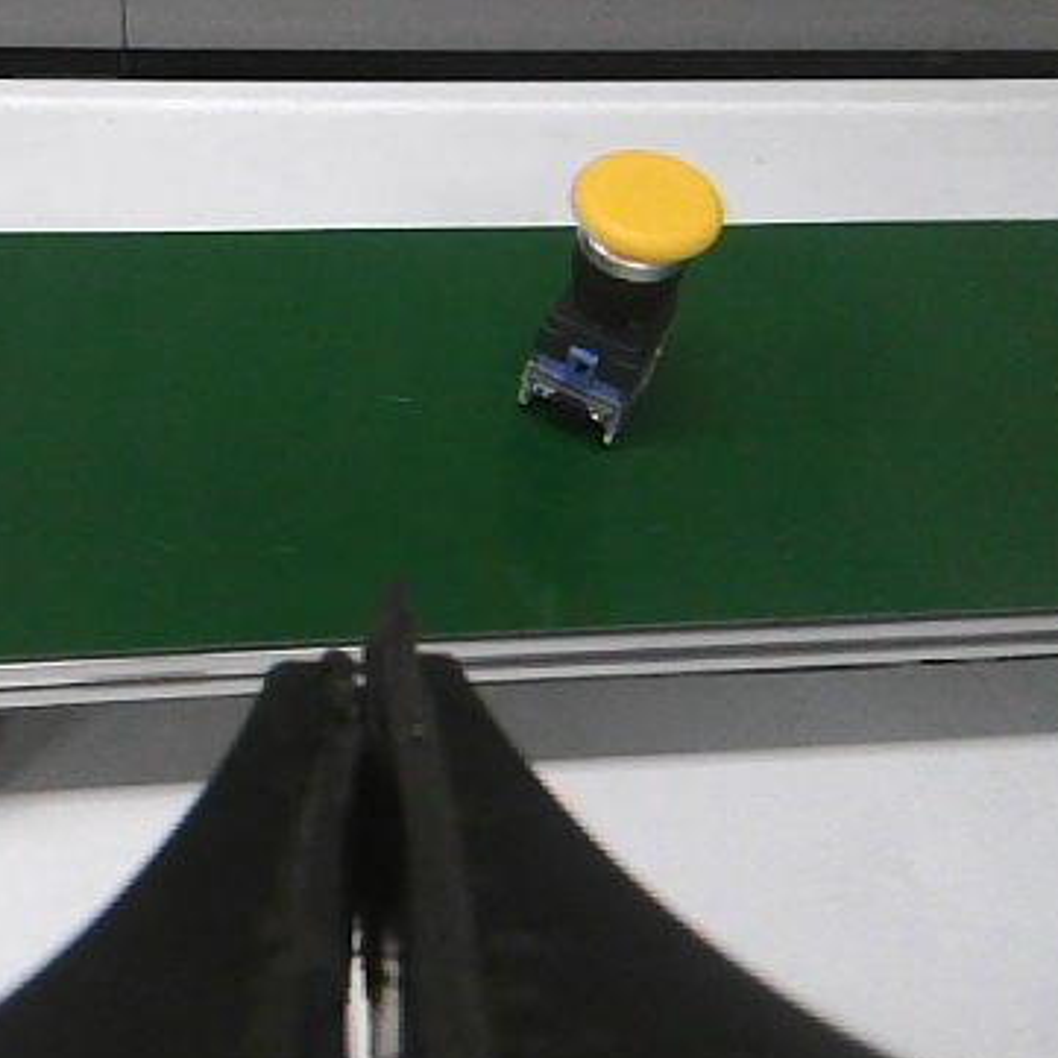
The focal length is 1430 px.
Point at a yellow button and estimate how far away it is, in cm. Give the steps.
Position in the image: (649, 209)
Edges: (575, 206), (722, 206)
Apparent size = 722 - 575 = 147 px
Real size ≈ 3.6 cm
Distance from the camera = focal length · real size / apparent size = 1430 · 3.6 / 147 = 35.0 cm
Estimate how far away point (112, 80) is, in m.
0.60
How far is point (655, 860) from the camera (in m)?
0.40
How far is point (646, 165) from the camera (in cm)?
36.2
